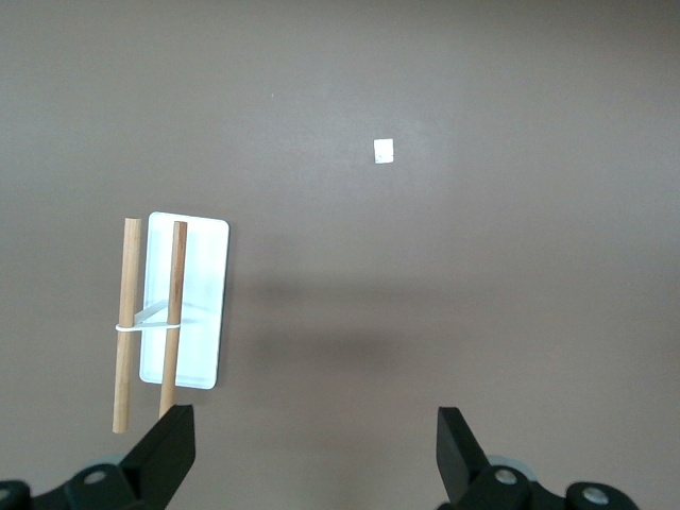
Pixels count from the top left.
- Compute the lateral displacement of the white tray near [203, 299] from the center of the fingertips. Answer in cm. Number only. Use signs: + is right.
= -18.2
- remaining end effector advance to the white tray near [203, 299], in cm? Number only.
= 39.9
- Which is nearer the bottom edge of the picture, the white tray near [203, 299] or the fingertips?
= the fingertips
